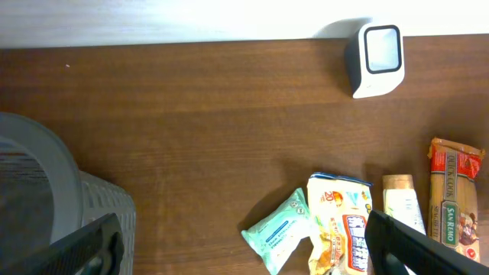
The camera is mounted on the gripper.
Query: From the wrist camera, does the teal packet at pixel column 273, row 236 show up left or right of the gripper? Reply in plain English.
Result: The teal packet at pixel column 273, row 236 is positioned to the gripper's right.
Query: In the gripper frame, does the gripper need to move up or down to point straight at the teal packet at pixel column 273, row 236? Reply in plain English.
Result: To aim directly at the teal packet at pixel column 273, row 236, the end effector must shift, in its own frame, down.
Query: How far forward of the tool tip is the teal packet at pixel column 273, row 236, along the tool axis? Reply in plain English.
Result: The approach depth from the fingertips to the teal packet at pixel column 273, row 236 is about 22.8 cm.
